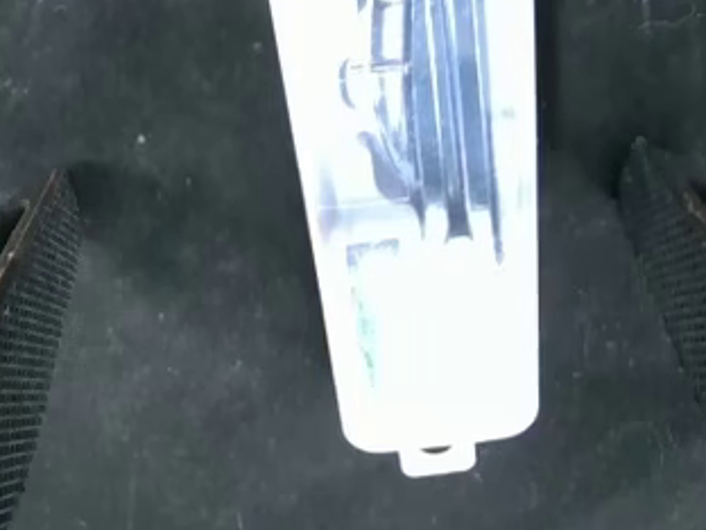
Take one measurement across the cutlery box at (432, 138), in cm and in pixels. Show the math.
Actual size ≈ 3.4 cm
Edge pixels: (295, 142), (537, 135)
Size in pixels = sqrt((537 - 295)^2 + (142 - 135)^2) = 242 px
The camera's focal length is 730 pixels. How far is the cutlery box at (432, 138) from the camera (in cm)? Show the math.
Distance from the camera = focal length * actual size / size in pixels = 730 * 3.4 / 242 = 10.3 cm
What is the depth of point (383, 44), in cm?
9.9
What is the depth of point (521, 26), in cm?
9.7
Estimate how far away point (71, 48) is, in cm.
11.1
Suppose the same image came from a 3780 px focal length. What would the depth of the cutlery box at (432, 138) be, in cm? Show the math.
Distance from the camera = focal length * actual size / size in pixels = 3780 * 3.4 / 242 = 53.1 cm
